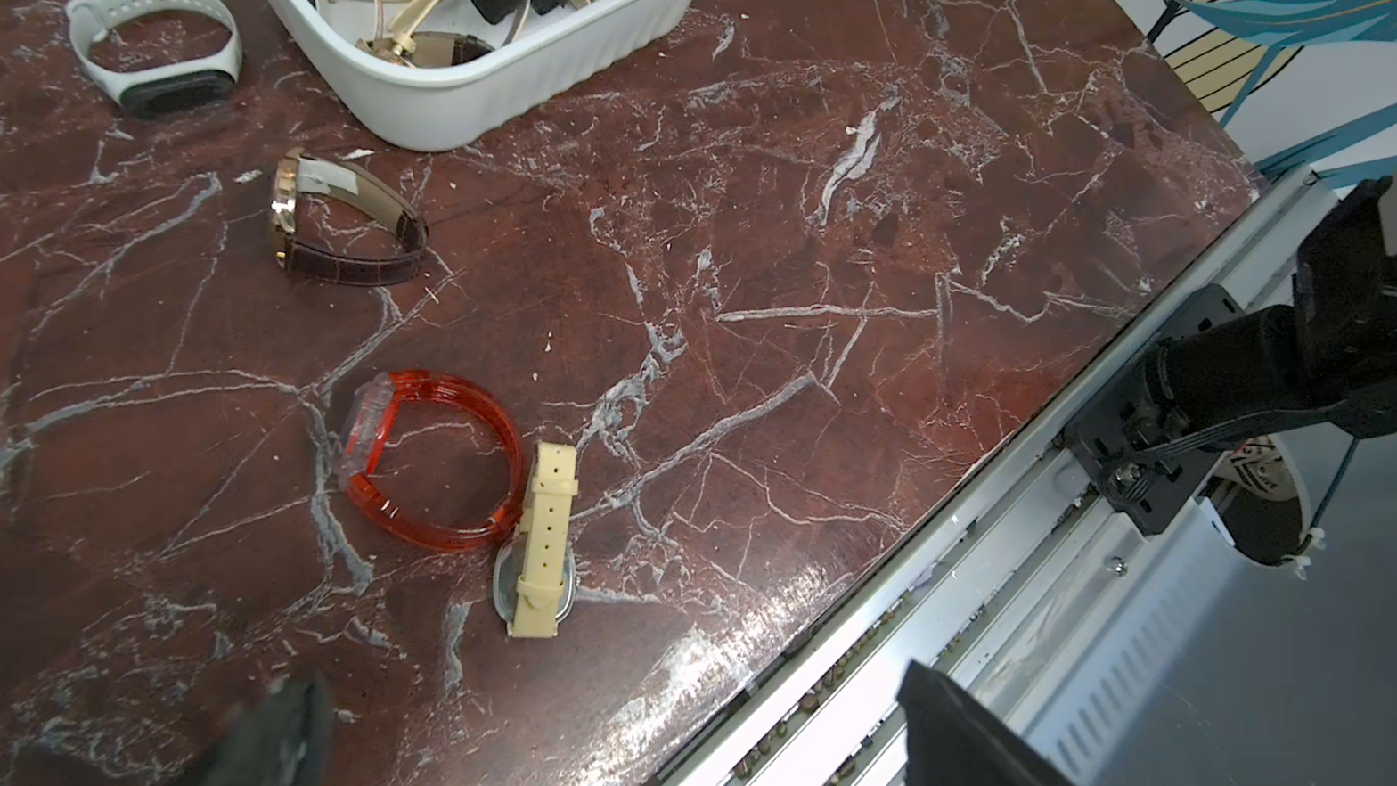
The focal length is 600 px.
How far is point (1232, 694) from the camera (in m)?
0.320
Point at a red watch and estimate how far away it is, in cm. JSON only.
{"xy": [414, 386], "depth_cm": 24.9}
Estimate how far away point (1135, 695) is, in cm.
30.6
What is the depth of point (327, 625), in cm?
23.2
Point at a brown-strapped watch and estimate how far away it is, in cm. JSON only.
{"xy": [320, 177], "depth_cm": 27.4}
